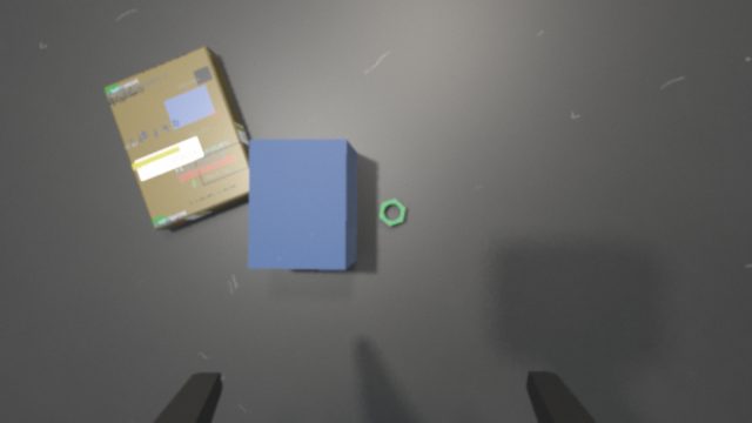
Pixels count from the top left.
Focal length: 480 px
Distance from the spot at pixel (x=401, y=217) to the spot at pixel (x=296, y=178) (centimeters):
4.8
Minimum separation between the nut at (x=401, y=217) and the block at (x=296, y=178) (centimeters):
0.9
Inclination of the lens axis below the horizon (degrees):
86
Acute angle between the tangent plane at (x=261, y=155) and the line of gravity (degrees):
90
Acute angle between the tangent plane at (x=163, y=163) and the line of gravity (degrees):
90
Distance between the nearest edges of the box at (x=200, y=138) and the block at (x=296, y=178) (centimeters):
0.4
